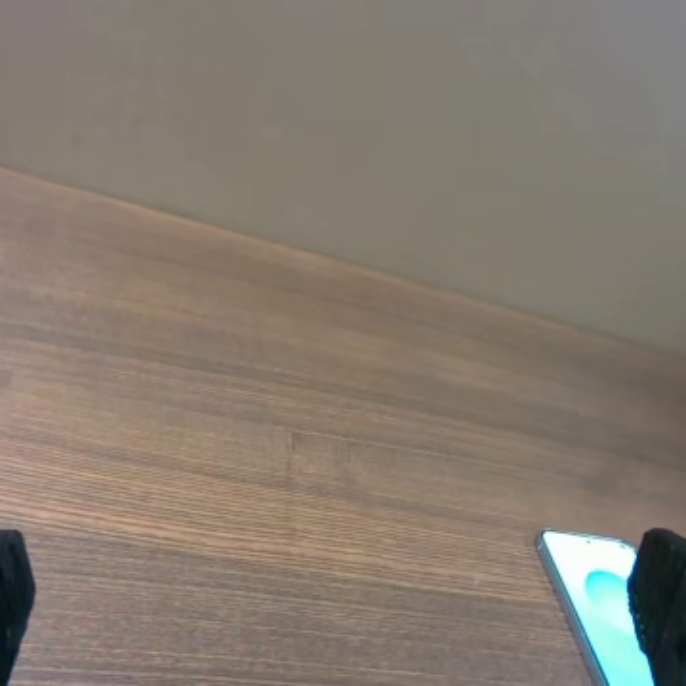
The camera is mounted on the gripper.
Laterally, the phone at (587, 561) lies away from the gripper tips by 15.0 cm to the right.
The approach-axis offset between the TCP and the phone at (587, 561) is 20.2 cm.
